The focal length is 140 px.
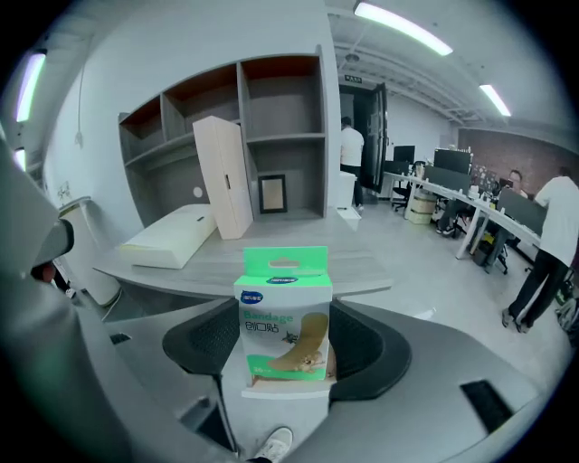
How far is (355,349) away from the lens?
5.3 centimetres

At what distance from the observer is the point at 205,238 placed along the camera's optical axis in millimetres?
395

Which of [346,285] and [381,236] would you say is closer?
[346,285]

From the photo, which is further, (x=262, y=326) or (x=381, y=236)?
(x=381, y=236)

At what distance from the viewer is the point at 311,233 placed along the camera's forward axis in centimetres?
39.3

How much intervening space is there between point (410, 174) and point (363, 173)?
1.081 meters

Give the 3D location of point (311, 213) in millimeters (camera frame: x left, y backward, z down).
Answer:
(-91, -529, -70)

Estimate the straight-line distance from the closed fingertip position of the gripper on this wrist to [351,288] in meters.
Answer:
0.166

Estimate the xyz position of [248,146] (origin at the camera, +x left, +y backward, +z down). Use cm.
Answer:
(12.8, -39.0, -27.3)

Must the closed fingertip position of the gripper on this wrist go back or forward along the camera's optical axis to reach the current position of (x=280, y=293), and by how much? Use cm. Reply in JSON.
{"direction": "back", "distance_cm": 2.2}

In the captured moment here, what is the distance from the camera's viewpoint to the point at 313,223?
0.449m

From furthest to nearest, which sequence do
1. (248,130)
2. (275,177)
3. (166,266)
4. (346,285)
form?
(275,177) > (248,130) > (166,266) > (346,285)

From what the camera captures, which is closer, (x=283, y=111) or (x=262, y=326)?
(x=262, y=326)

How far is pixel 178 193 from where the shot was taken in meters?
0.560

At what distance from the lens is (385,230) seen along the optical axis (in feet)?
5.750

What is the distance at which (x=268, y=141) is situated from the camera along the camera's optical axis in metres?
0.390

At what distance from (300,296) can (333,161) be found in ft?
1.860

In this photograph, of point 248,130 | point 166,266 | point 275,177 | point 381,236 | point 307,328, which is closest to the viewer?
point 307,328

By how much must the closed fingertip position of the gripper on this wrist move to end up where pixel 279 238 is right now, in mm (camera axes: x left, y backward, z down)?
(19, -274, -35)

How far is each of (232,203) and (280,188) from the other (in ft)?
0.828

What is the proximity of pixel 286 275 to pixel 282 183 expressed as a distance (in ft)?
1.636

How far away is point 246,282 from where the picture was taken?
3.55 inches

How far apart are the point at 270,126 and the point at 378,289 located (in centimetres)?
60.2

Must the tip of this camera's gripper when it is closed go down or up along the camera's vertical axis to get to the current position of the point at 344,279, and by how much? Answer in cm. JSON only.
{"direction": "down", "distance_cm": 3.6}

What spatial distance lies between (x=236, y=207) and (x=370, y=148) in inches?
126.97

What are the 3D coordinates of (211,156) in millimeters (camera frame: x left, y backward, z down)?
(185, -279, -180)

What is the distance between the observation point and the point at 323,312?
0.270ft
